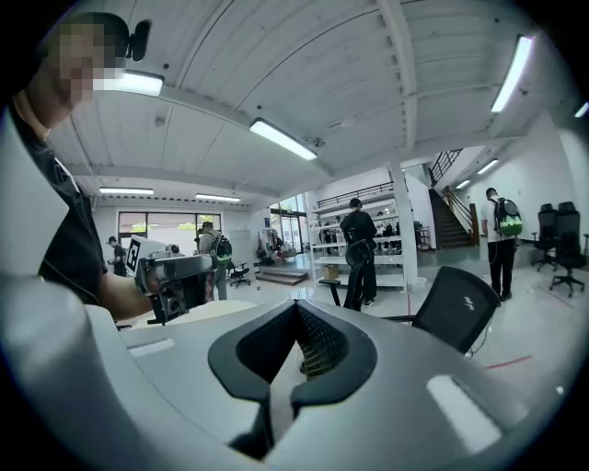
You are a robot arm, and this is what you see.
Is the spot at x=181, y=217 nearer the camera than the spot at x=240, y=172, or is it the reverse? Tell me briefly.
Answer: The spot at x=240, y=172.
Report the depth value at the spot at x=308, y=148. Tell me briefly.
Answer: Looks like 193 cm.
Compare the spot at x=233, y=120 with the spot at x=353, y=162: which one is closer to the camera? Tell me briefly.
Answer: Looks like the spot at x=233, y=120.
